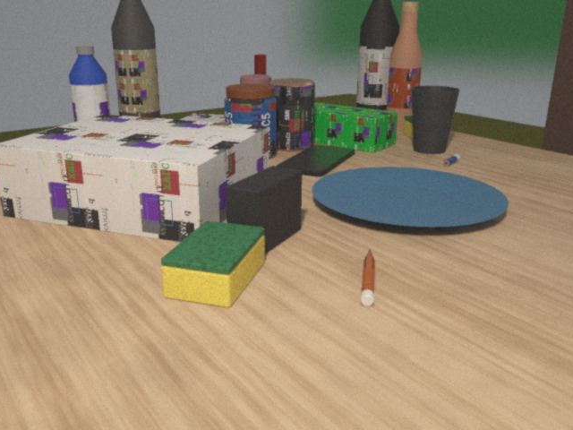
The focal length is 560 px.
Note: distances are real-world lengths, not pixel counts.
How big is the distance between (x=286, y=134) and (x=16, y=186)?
431mm

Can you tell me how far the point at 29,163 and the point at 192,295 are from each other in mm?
271

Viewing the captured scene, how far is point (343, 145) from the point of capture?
3.093ft

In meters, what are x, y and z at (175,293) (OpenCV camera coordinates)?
(-0.088, 0.063, 0.447)

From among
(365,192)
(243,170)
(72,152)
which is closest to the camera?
(72,152)

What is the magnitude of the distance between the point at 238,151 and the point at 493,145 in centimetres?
54.1

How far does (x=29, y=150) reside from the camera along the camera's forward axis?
582mm

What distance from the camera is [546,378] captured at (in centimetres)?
36.2

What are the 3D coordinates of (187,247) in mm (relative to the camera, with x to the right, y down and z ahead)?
(-82, 27, 462)

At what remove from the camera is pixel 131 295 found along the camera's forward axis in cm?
45.8

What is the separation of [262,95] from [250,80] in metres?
0.223

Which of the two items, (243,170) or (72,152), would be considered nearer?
(72,152)

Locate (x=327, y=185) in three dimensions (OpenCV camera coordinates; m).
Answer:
(0.051, -0.036, 0.701)

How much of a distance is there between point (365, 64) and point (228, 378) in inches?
34.12

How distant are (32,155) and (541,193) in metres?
0.608

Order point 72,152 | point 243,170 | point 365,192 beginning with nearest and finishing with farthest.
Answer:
point 72,152, point 243,170, point 365,192

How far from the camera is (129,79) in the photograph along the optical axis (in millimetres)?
996

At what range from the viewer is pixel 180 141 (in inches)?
24.49

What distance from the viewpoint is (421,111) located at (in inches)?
35.02

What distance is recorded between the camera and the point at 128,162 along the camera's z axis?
54.9 centimetres

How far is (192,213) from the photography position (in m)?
0.545

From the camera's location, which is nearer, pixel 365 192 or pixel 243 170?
pixel 243 170
